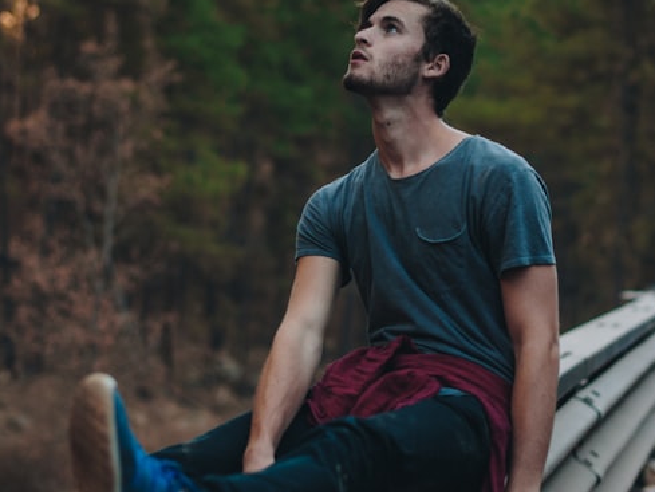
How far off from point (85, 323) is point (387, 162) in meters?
22.7

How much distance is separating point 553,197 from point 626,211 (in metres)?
12.4

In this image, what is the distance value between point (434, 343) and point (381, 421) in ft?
1.36

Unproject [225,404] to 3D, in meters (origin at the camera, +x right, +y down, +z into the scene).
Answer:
(-3.01, 4.69, 28.07)

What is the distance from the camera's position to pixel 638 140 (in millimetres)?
24349

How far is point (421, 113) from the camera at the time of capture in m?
2.63

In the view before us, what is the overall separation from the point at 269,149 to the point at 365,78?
27.5 m

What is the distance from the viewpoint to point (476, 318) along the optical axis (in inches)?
96.1

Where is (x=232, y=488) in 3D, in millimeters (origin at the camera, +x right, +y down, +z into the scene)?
(-176, 453, 1775)

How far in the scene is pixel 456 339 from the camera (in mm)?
2412

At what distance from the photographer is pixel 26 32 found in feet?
85.1

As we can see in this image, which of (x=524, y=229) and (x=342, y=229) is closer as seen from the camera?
(x=524, y=229)

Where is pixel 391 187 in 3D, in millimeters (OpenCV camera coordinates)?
(183, -168, 2602)

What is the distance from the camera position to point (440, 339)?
242 cm

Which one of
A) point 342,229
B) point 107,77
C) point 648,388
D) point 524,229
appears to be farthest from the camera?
point 107,77

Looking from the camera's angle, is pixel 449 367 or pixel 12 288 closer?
pixel 449 367

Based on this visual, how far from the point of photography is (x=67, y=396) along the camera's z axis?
24.4 m

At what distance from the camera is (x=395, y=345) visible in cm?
243

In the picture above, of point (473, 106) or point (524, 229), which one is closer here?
point (524, 229)

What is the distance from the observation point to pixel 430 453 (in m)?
2.03

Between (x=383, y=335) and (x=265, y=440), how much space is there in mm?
459

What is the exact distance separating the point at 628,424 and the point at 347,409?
1.91 m

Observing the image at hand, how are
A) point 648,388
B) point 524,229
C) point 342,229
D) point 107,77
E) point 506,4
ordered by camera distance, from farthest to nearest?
point 506,4 → point 107,77 → point 648,388 → point 342,229 → point 524,229
